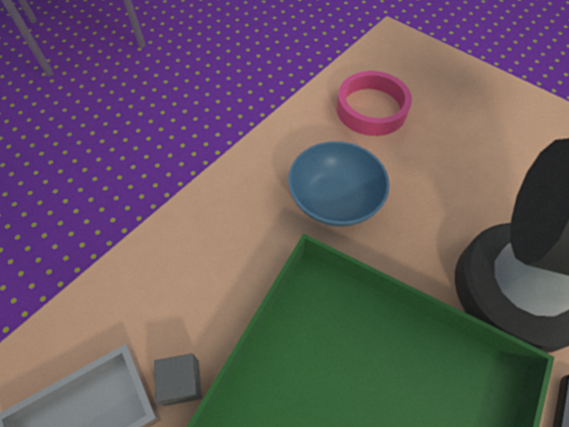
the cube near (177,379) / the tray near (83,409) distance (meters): 0.09
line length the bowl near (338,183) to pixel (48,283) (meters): 1.04
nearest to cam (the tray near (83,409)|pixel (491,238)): tray near (83,409)
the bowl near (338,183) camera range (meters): 0.48
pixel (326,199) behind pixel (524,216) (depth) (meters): 0.15
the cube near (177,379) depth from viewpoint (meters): 0.35
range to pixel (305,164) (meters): 0.48
